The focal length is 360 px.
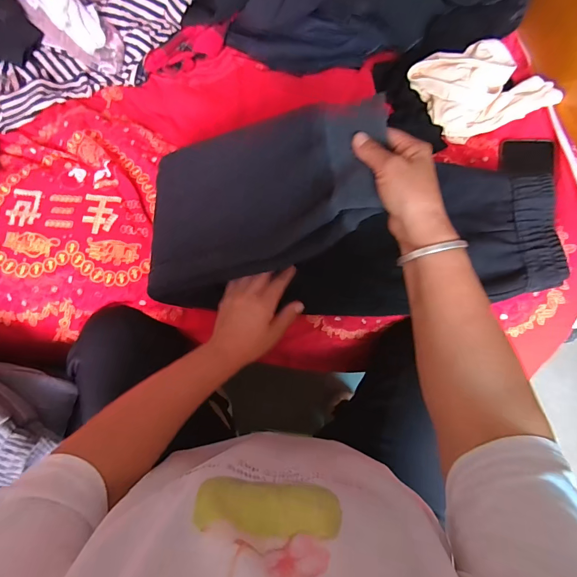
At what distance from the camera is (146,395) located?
14.46 inches

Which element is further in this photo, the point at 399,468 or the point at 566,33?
the point at 566,33

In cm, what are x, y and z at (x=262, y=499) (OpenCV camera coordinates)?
(-2.0, 16.3, 27.5)

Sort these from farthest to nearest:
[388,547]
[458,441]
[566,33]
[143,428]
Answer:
[566,33]
[143,428]
[458,441]
[388,547]

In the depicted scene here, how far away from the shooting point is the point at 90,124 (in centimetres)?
61.4

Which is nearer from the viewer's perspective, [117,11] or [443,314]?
[443,314]

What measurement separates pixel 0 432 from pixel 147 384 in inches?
7.56

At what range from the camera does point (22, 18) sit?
66.9 centimetres

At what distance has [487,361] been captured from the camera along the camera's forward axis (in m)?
0.304

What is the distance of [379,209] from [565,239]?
0.322 meters

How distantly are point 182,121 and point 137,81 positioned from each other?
0.137 m

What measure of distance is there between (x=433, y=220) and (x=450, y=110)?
37.4cm

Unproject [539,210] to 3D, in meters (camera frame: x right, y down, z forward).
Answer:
(0.336, -0.104, 0.485)

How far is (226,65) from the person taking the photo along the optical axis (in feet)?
2.245

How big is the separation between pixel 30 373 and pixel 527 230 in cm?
70.6

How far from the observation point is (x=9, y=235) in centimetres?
53.7

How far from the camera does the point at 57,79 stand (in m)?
0.684

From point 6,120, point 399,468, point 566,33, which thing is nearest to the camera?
point 399,468

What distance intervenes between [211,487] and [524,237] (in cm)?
48.2

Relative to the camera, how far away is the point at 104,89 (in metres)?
0.671

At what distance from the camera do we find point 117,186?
0.574 meters

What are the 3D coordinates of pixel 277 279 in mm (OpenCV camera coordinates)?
(-13, -11, 461)

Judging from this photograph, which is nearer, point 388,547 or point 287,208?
point 388,547
